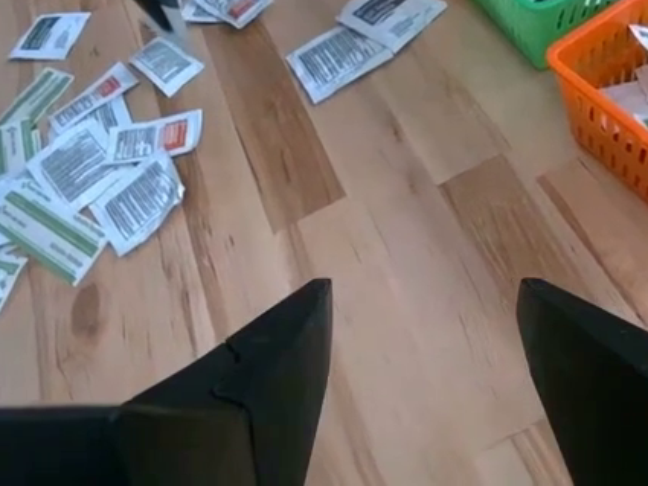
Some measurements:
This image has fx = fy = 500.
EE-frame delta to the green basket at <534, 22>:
right: 59 mm, then up: 58 mm, then forward: 150 mm
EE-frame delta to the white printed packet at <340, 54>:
left: 39 mm, then up: 39 mm, then forward: 230 mm
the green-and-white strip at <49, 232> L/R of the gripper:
left
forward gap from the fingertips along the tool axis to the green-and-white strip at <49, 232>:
172 mm
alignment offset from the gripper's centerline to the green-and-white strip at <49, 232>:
left: 210 mm, then down: 58 mm
